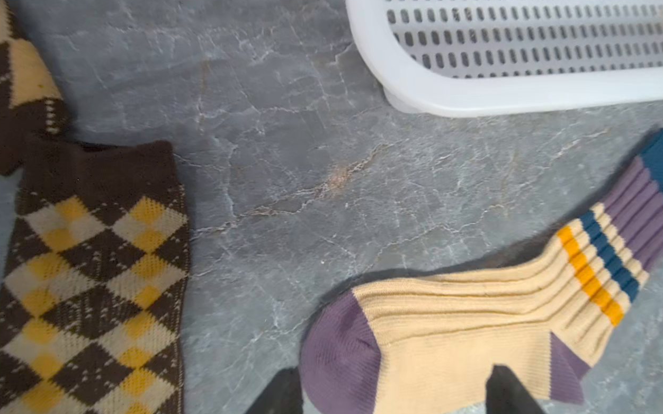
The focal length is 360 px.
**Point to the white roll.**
I can't spot any white roll.

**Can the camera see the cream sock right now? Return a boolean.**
true

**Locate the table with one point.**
(259,93)

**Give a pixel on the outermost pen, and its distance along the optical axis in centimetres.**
I can't tell, because I don't see any outermost pen.

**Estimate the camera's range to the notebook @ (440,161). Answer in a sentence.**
I can't tell, because I don't see any notebook.

